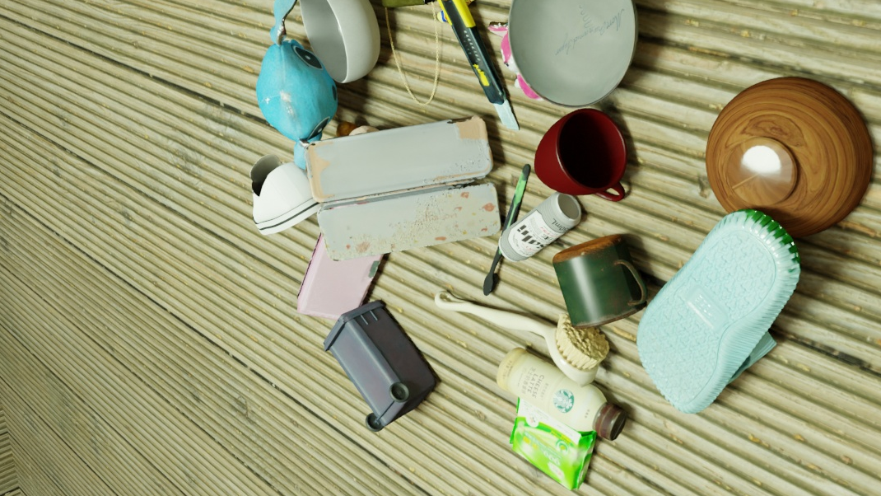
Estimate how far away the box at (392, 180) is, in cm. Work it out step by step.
Edge pixels: (313, 197), (492, 166)
Real size parallel to the image plane: about 21.7 cm
Size in pixels = sqrt((492 - 313)^2 + (197 - 166)^2) = 182 px
Focal length: about 760 px
Distance = focal length * real size / size in pixels = 760 * 21.7 / 182 = 90.6 cm
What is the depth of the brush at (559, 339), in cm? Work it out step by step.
Edge pixels: (438, 292), (594, 377)
Real size parallel to the image plane: about 22.1 cm
Size in pixels = sqrt((594 - 438)^2 + (377 - 292)^2) = 178 px
Distance = focal length * real size / size in pixels = 760 * 22.1 / 178 = 94.4 cm
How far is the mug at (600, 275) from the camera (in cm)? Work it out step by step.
Edge pixels: (588, 241), (614, 321)
Real size parallel to the image plane: about 9.0 cm
Size in pixels = sqrt((614 - 588)^2 + (321 - 241)^2) = 84 px
Distance = focal length * real size / size in pixels = 760 * 9.0 / 84 = 81.4 cm
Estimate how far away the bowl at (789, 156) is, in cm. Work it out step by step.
Edge pixels: (705, 156), (873, 156)
Real size parallel to the image plane: about 14.8 cm
Size in pixels = 873 - 705 = 168 px
Distance = focal length * real size / size in pixels = 760 * 14.8 / 168 = 67.0 cm
